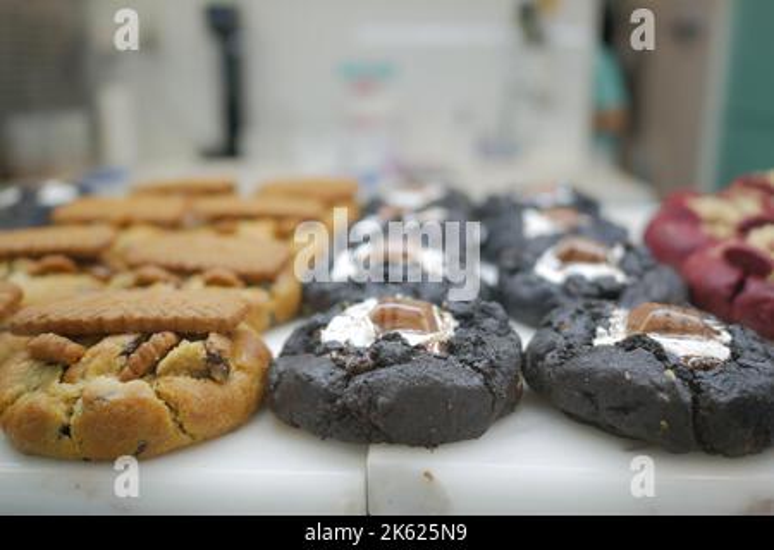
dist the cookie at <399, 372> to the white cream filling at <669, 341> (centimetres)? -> 9.1
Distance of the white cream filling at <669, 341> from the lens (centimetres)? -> 38.2
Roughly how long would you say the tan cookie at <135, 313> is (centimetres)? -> 8.0
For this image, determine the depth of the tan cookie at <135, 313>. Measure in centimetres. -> 39.2
